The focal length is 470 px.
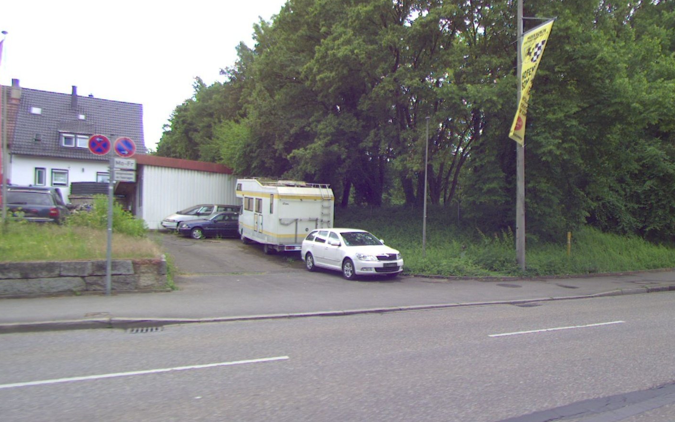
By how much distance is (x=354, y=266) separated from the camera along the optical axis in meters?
13.7

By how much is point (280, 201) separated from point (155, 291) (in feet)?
28.0

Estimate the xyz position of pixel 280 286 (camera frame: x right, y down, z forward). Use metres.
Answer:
(-1.36, 1.78, 11.52)

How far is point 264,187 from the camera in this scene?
19328 mm

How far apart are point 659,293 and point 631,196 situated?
1398 cm

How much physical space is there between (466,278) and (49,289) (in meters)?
10.2

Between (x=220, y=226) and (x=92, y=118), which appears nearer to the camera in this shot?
(x=220, y=226)

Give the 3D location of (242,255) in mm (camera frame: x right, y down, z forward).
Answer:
(-3603, 1634, 18275)

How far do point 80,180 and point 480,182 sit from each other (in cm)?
3440

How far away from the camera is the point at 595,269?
16.7m

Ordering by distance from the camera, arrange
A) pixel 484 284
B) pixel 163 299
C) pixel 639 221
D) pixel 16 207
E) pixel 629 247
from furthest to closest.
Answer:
pixel 639 221 → pixel 629 247 → pixel 16 207 → pixel 484 284 → pixel 163 299

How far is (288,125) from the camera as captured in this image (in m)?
22.1

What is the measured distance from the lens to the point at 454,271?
564 inches

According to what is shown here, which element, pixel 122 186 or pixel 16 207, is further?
pixel 122 186

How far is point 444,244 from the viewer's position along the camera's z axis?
16852 mm

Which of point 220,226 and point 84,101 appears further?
point 84,101

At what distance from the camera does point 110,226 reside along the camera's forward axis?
1669 cm

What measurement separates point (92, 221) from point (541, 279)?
13.6 meters

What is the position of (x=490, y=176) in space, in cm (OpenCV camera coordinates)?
(576, -125, 1723)

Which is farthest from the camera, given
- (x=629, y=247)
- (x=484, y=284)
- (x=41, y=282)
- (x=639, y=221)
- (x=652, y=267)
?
(x=639, y=221)

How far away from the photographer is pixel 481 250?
51.6 ft

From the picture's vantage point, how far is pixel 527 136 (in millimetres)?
16225

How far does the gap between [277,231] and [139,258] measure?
767cm
